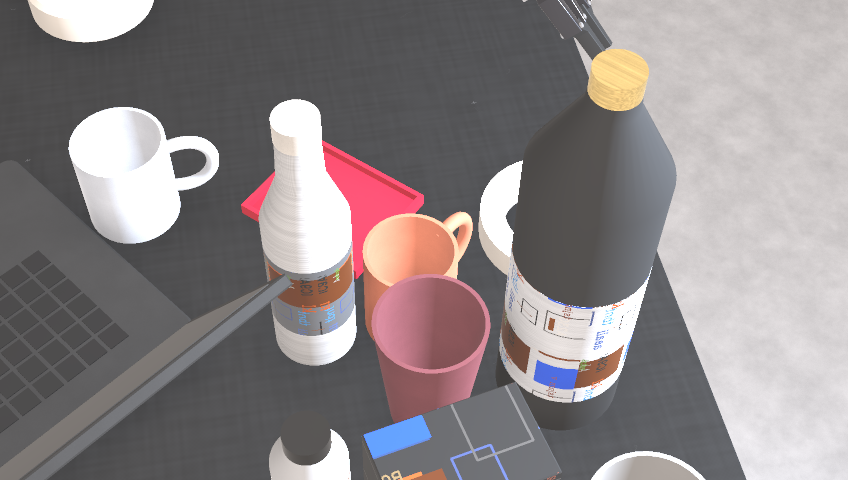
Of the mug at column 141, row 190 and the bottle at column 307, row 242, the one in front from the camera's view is the bottle.
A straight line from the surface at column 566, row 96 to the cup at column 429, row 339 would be 31 cm long.
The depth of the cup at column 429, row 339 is 82 cm.
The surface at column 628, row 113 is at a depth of 62 cm.
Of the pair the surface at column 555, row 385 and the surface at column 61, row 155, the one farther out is the surface at column 61, row 155.
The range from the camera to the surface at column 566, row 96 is 103 cm.
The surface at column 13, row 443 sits 81 cm from the camera.
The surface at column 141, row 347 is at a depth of 86 cm.
